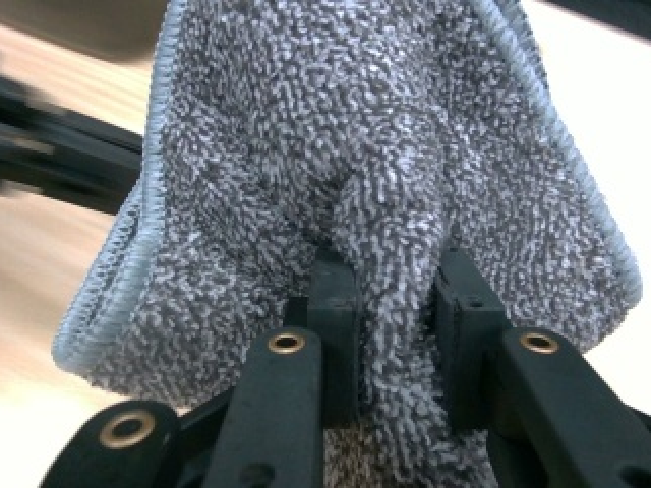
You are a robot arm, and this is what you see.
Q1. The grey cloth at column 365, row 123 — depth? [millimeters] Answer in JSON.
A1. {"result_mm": 95}

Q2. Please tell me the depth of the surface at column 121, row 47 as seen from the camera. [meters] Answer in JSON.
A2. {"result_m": 0.274}

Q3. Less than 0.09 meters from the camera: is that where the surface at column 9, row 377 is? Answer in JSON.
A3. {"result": false}

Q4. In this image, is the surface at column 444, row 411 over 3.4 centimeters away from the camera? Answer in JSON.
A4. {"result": true}

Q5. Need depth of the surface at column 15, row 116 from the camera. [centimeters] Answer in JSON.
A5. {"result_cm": 14.5}

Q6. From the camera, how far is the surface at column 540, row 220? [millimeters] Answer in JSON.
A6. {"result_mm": 110}

